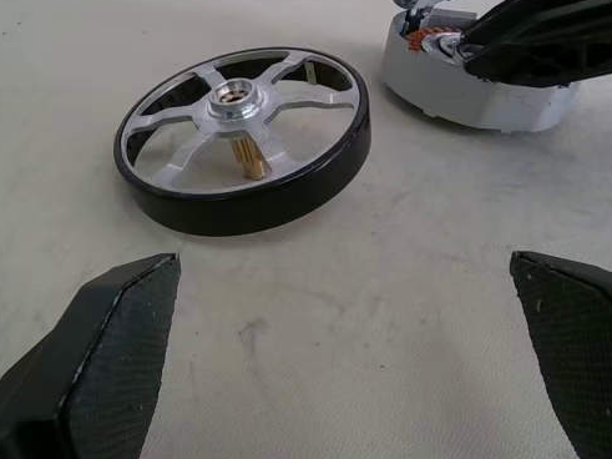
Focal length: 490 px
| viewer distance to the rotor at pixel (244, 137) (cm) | 16.0 |
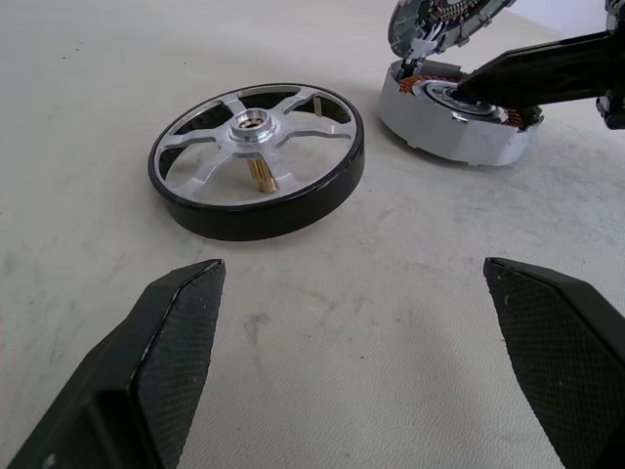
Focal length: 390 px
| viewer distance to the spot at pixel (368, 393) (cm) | 11.8 |
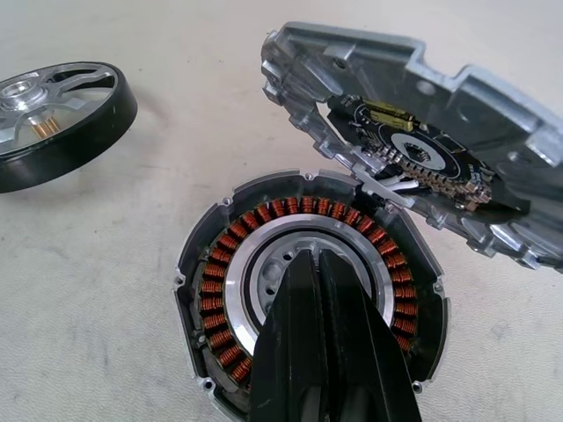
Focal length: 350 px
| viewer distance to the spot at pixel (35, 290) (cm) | 13.7 |
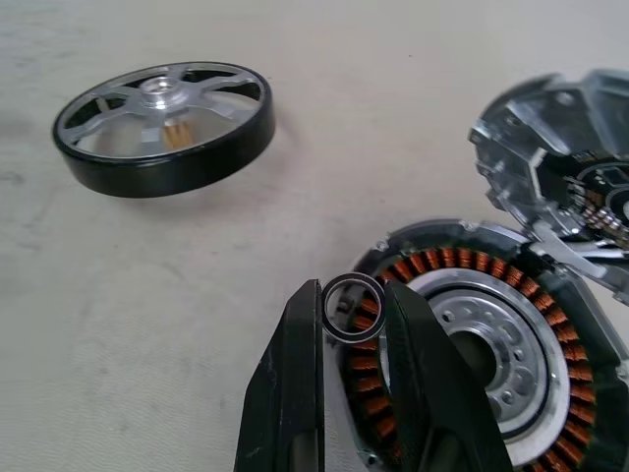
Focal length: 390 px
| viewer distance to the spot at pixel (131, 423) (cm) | 11.9 |
